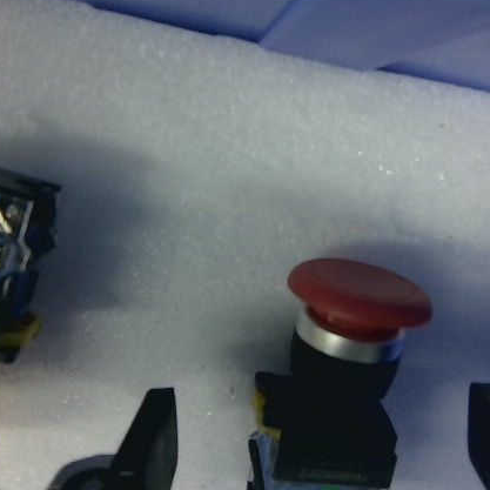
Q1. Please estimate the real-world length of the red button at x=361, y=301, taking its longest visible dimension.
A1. I'd guess 3.8 cm.

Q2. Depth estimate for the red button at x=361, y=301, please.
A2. The red button at x=361, y=301 sits about 13.9 cm away.

